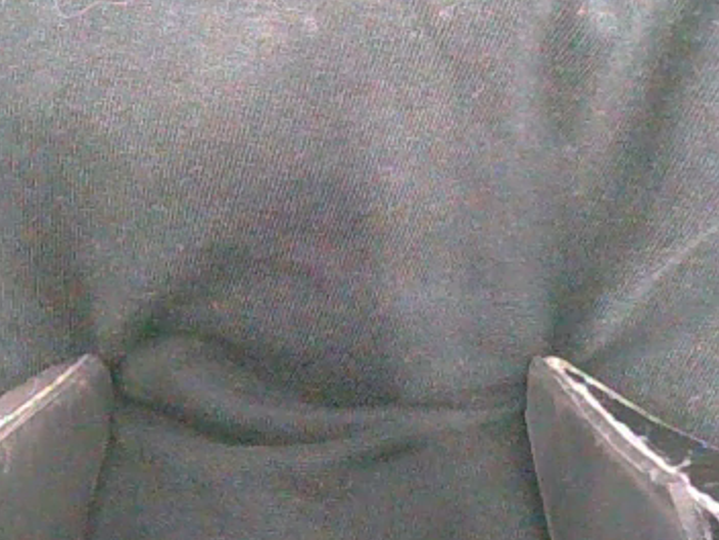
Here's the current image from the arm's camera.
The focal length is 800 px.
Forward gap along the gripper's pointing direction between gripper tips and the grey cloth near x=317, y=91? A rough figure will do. About 0.03 metres, forward only.
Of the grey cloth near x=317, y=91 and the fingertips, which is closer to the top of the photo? The grey cloth near x=317, y=91 is nearer the top of the photo than the fingertips.
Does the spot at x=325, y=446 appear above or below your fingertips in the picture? In the picture, the spot at x=325, y=446 is below the fingertips.
